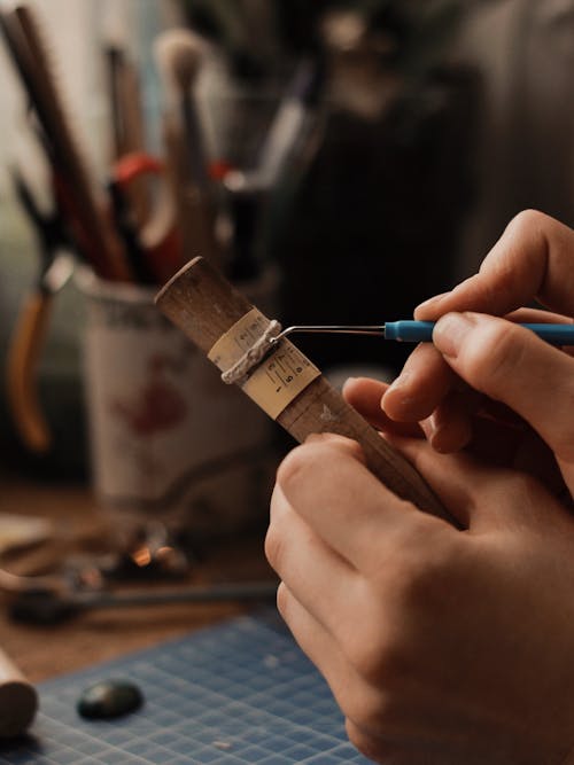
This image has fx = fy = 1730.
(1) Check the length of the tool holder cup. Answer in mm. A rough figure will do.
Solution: 108
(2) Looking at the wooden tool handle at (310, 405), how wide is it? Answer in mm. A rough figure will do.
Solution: 18
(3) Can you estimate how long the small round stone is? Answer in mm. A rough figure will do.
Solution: 20
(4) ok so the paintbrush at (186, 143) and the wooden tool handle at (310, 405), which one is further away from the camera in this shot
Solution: paintbrush
